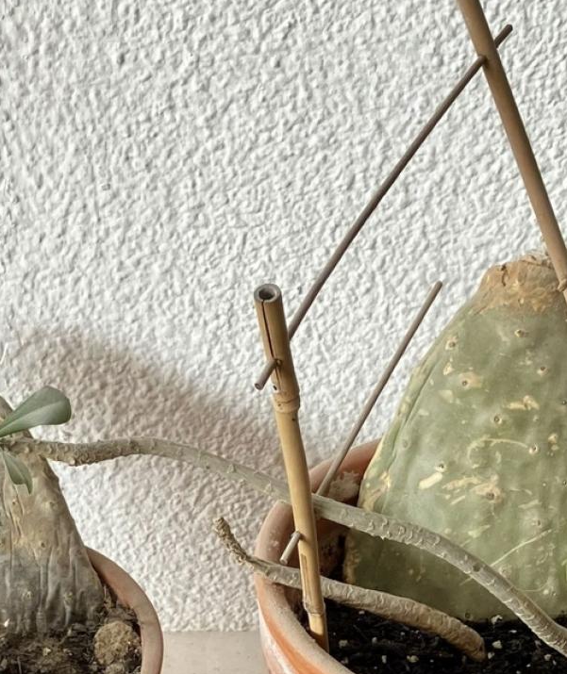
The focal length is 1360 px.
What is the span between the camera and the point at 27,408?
2.35ft

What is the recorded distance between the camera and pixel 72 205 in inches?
31.9

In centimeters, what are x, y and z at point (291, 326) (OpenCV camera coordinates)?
(0, 0, 72)

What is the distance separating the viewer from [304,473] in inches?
24.2

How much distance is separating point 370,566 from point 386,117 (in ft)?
0.85

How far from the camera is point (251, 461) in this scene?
89cm

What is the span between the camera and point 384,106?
31.6 inches

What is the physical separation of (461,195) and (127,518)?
0.30m

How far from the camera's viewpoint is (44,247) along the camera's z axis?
0.82 m

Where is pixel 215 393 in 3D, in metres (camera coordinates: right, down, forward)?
(-0.04, 0.04, 0.87)

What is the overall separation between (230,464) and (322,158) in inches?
9.0

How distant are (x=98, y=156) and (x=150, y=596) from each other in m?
0.33

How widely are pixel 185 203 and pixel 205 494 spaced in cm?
20

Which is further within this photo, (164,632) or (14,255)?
(164,632)

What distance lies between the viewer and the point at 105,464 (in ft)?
2.88

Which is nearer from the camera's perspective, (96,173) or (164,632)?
(96,173)

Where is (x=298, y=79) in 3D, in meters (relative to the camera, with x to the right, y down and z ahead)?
(0.01, -0.14, 0.79)

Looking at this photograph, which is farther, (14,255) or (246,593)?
(246,593)

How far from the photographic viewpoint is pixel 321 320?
0.86 meters

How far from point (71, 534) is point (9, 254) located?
17 centimetres

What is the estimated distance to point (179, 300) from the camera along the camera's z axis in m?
0.84
